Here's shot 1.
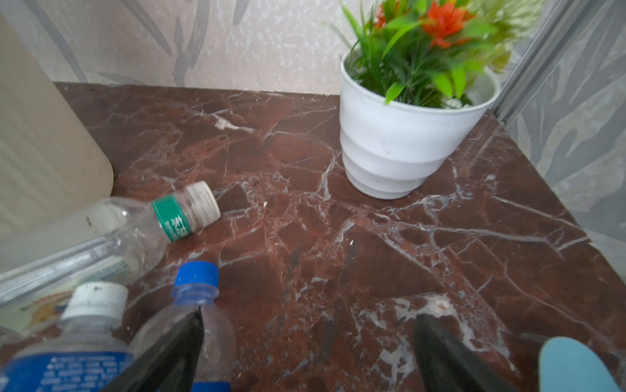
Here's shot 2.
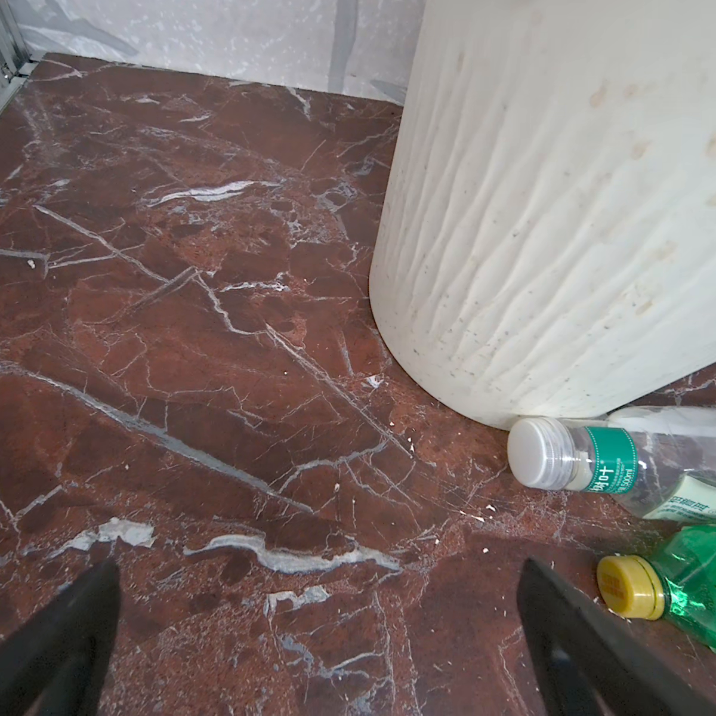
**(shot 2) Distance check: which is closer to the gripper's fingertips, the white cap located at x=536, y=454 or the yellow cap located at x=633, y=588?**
the white cap

